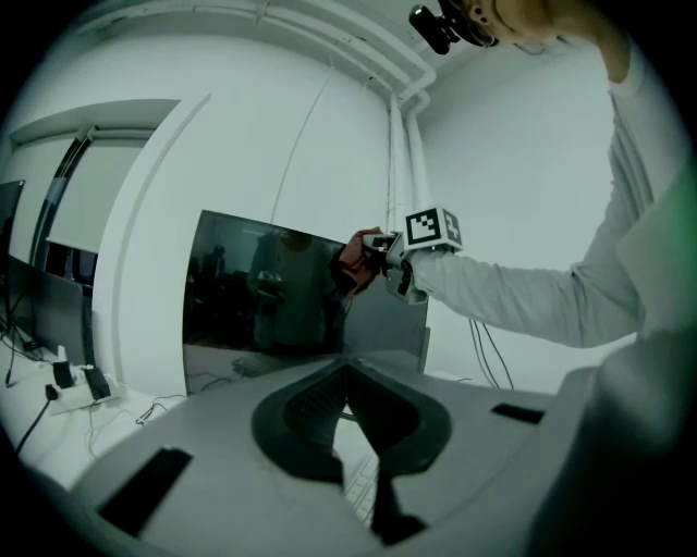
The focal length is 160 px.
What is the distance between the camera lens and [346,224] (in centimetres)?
67.2

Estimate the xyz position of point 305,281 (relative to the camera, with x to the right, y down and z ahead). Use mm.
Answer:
(-82, 3, 315)

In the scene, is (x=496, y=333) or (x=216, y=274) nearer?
(x=216, y=274)

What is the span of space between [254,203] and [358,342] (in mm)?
539

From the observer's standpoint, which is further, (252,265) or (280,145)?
(280,145)

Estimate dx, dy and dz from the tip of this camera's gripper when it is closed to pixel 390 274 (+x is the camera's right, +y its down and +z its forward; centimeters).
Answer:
(7.2, -6.2, 18.8)

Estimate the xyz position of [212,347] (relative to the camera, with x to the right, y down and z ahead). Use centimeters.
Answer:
(-24.1, 12.3, 23.4)

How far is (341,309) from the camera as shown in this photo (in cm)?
35.0

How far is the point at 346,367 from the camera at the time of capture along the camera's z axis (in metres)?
0.098

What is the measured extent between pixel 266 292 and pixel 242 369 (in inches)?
6.18

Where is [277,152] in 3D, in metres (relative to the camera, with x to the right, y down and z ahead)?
(-0.275, -0.499, 0.522)

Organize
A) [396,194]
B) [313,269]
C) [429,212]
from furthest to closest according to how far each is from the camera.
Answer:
[396,194]
[313,269]
[429,212]

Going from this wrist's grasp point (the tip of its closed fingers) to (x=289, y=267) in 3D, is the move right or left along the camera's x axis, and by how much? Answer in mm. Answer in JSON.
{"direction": "left", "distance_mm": 118}

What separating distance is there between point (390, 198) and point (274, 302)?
764mm

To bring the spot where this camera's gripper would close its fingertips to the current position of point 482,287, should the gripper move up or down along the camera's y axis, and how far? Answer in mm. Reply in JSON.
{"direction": "up", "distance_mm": 42}

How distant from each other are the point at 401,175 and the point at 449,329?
2.774 feet

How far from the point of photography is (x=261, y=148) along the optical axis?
1.610 feet

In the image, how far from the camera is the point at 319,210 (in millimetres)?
610

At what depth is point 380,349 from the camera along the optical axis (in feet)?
1.315

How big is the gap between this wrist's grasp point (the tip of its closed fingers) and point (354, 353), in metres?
0.282

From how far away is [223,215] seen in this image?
0.244 m

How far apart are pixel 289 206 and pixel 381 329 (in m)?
0.513

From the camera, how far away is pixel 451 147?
0.883 metres

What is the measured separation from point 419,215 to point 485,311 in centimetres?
16.9

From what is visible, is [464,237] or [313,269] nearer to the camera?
[313,269]

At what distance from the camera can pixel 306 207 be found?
0.583 m

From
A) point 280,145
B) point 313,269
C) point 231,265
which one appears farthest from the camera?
point 280,145
